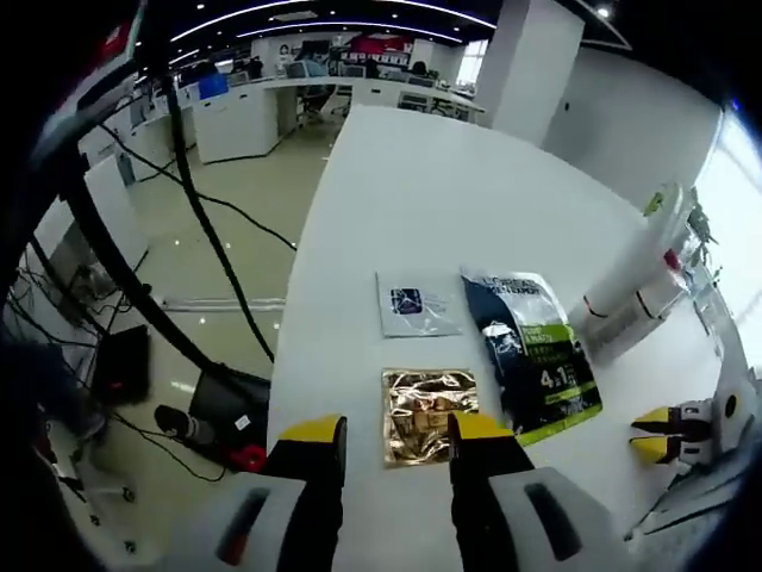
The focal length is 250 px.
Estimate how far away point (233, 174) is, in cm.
161.5
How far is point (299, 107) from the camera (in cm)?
222.7
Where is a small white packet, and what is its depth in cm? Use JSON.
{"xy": [417, 298], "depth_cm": 19.4}
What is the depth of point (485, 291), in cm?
20.8
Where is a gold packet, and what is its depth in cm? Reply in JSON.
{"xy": [419, 396], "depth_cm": 14.8}
